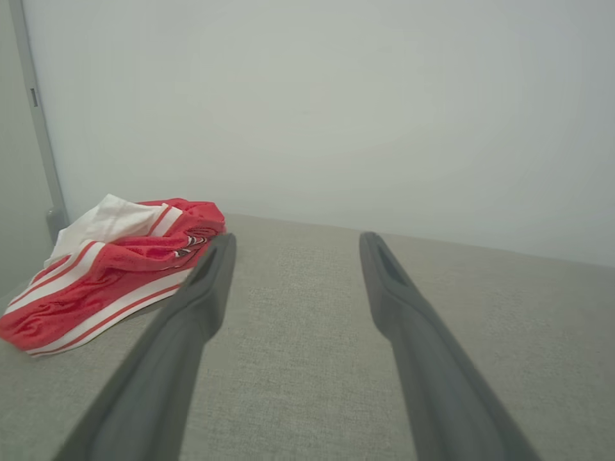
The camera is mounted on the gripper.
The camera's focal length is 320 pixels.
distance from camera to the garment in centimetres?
26.3
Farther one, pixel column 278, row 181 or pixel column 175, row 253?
pixel column 278, row 181
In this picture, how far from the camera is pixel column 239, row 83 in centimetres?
58.9
